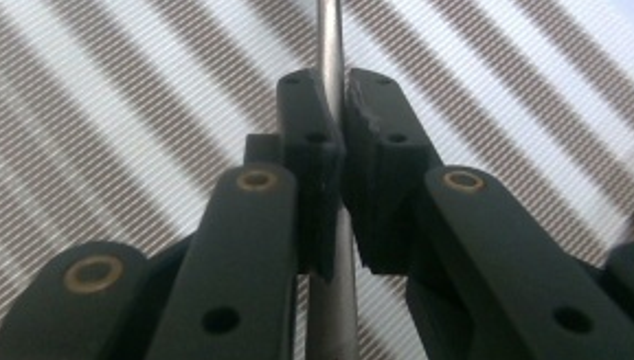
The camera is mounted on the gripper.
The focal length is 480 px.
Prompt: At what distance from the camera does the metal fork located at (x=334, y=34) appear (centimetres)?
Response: The metal fork located at (x=334, y=34) sits about 11.4cm away.

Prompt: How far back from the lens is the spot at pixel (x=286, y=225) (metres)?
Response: Roughly 0.069m.

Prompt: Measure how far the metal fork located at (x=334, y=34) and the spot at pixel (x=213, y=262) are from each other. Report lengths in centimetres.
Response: They're about 7.2cm apart.

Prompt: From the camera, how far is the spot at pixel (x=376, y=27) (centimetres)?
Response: Roughly 14.3cm from the viewpoint.

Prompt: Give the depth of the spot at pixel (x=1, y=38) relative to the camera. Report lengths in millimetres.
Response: I'd estimate 125mm.

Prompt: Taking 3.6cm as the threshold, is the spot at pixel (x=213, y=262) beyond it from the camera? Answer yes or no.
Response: yes

